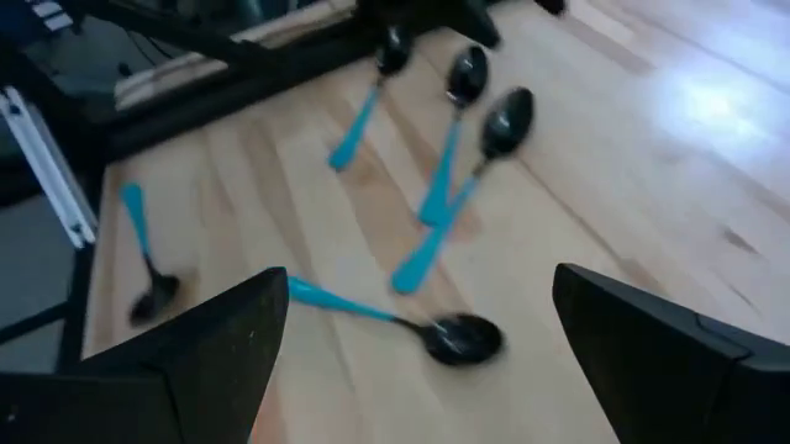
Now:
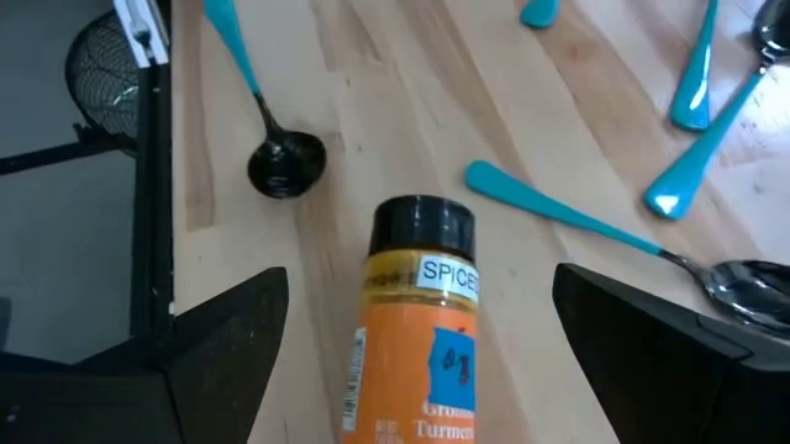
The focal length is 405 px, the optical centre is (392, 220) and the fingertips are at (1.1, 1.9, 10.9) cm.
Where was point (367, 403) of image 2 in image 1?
out of view
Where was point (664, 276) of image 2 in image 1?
[400, 336]
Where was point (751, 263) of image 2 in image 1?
[460, 316]
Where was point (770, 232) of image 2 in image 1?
[475, 289]
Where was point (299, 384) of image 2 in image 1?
out of view
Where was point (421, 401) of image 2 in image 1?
out of view
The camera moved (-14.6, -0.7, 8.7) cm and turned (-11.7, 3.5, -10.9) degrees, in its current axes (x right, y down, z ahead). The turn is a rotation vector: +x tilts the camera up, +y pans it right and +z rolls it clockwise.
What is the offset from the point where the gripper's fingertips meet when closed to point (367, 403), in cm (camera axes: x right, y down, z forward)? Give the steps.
Same point in image 1: out of view, so can't triangulate
Depth by eye: about 12.5 cm
Right of the camera = (x - centre x) * depth / focal length = (367 - 392) * 12.5 / 405 = -0.8 cm
Down from the camera = (y - centre y) * depth / focal length = (403 - 220) * 12.5 / 405 = 5.6 cm
From the fingertips = (right, down, depth) - fingertips = (-0.8, 5.6, 12.5) - (1.1, 1.9, 10.9) = (-1.9, 3.7, 1.6) cm
Between the fingers? no
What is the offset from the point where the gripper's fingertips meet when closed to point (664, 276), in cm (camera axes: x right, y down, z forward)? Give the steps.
Same point in image 1: (400, 336)
Lens distortion: small
Without the rotation = (400, 336) rotated by (11.7, -3.5, 10.9) degrees = (362, 248)
Parallax in x = 362 - 664 = -302 px
Pixels from centre = 362 - 392 = -30 px
Depth = (focal length * move right - pixels from centre * move ahead) / parallax = (405 * (-14.6) - (-30) * 8.7) / (-302) = (-5913 - (-261)) / (-302) = -5652 / (-302) = 18.7 cm
Right of the camera = (x - centre x) * depth / focal length = (664 - 392) * 18.7 / 405 = 12.6 cm
Down from the camera = (y - centre y) * depth / focal length = (276 - 220) * 18.7 / 405 = 2.6 cm
From the fingertips = (right, down, depth) - fingertips = (12.6, 2.6, 18.7) - (1.1, 1.9, 10.9) = (11.5, 0.7, 7.8) cm
Between the fingers? no
